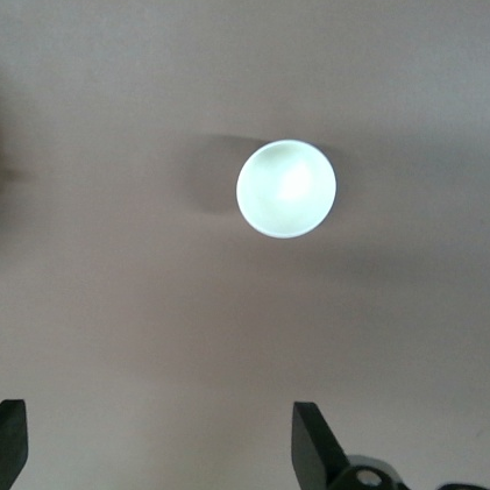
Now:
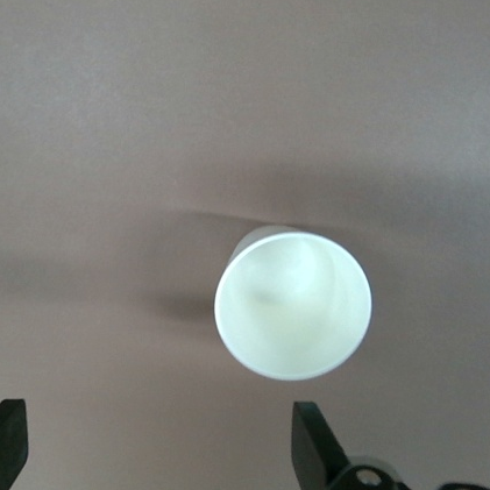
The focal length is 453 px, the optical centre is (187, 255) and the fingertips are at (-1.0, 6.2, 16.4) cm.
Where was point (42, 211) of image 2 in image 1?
[114, 135]
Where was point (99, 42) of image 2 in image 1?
[155, 13]
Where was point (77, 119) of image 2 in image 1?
[139, 69]
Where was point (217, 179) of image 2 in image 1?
[237, 111]
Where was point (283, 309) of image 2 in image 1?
[281, 197]
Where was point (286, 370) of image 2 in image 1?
[282, 230]
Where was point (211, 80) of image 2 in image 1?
[234, 40]
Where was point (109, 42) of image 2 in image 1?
[163, 13]
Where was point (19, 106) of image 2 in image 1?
[99, 60]
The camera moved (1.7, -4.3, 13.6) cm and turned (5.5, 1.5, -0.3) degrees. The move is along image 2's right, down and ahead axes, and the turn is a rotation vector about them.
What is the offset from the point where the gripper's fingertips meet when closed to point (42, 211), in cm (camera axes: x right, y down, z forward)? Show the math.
In image 1: (114, 135)
Lens distortion: small
With the camera's turn undone = (114, 135) rotated by (-5.5, -1.5, 0.3) degrees = (104, 180)
Disparity in x = 104 - 42 = 62 px
Pixels from centre = 104 - 187 = -83 px
Depth = (focal length * move right - pixels from centre * move ahead) / disparity = (453 * 1.7 - (-83) * 13.6) / 62 = (770.1 - (-1128.8)) / 62 = 1898.9 / 62 = 30.6 cm
Right of the camera = (x - centre x) * depth / focal length = (42 - 187) * 30.6 / 453 = -9.8 cm
Down from the camera = (y - centre y) * depth / focal length = (211 - 255) * 30.6 / 453 = -3.0 cm
From the fingertips = (right, down, depth) - fingertips = (-9.8, -3.0, 30.6) - (-1.0, 6.2, 16.4) = (-8.8, -9.2, 14.2) cm
Between the fingers? no
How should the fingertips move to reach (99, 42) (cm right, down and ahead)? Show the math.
In image 1: (155, 13)
Lens distortion: small
With the camera's turn undone = (155, 13) rotated by (-5.5, -1.5, 0.3) degrees = (146, 66)
Disparity in x = 146 - 99 = 47 px
Pixels from centre = 146 - 187 = -41 px
Depth = (focal length * move right - pixels from centre * move ahead) / disparity = (453 * 1.7 - (-41) * 13.6) / 47 = (770.1 - (-557.6)) / 47 = 1327.7 / 47 = 28.2 cm
Right of the camera = (x - centre x) * depth / focal length = (99 - 187) * 28.2 / 453 = -5.5 cm
Down from the camera = (y - centre y) * depth / focal length = (42 - 255) * 28.2 / 453 = -13.3 cm
From the fingertips = (right, down, depth) - fingertips = (-5.5, -13.3, 28.2) - (-1.0, 6.2, 16.4) = (-4.5, -19.5, 11.8) cm
Between the fingers? no
